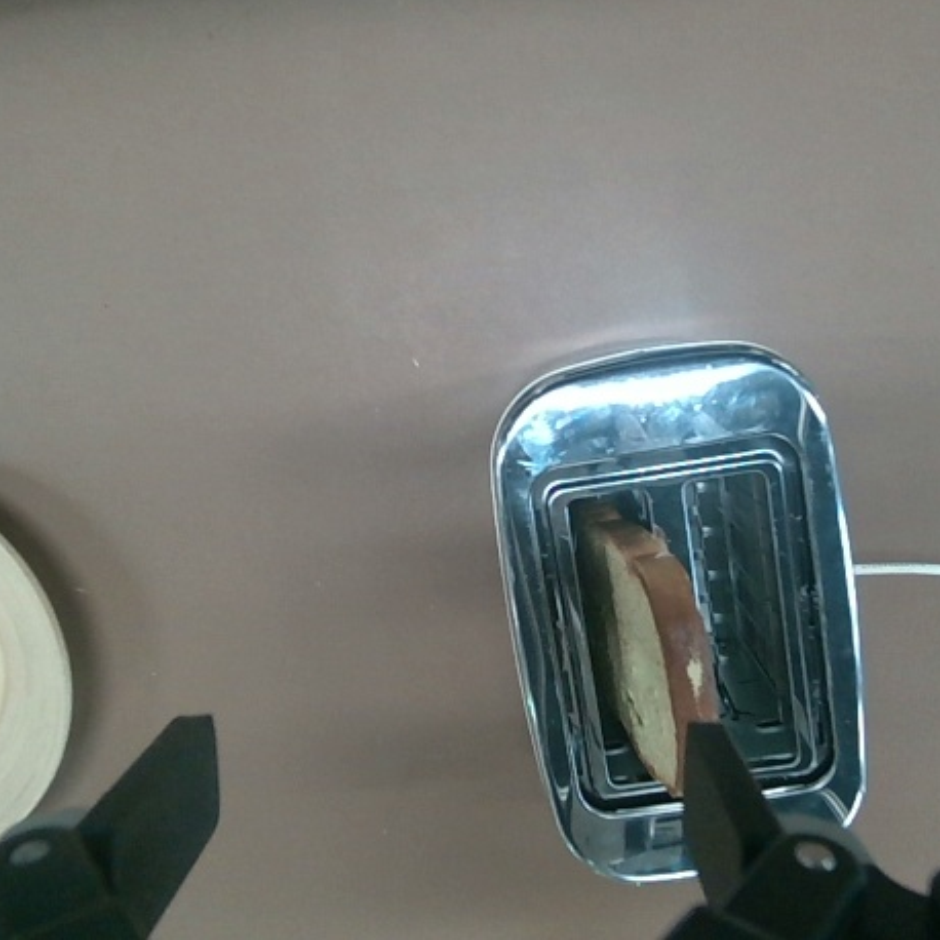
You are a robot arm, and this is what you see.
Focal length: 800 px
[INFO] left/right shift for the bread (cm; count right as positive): 6
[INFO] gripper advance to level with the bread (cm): 15
